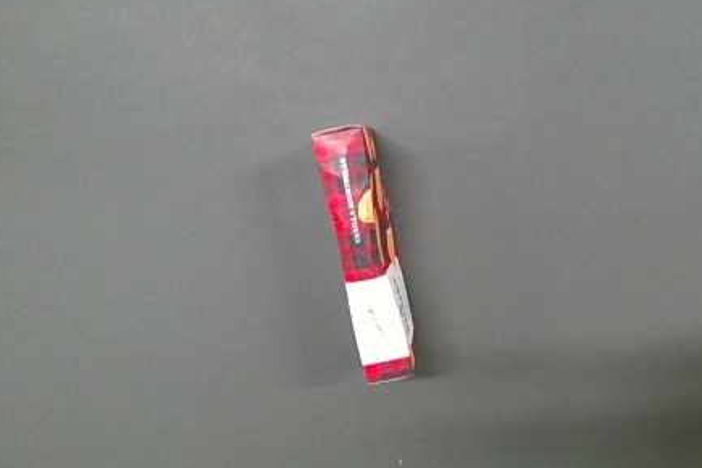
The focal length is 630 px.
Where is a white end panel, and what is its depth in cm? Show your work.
Location: (380, 317)
Edges: (373, 280), (390, 359)
Apparent size = √((390 - 373)² + (359 - 280)²) = 81 px
Real size ≈ 7.2 cm
Distance = focal length × real size / apparent size = 630 × 7.2 / 81 = 56.0 cm
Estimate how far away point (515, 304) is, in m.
0.625
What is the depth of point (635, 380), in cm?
64.5
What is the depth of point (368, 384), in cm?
64.4
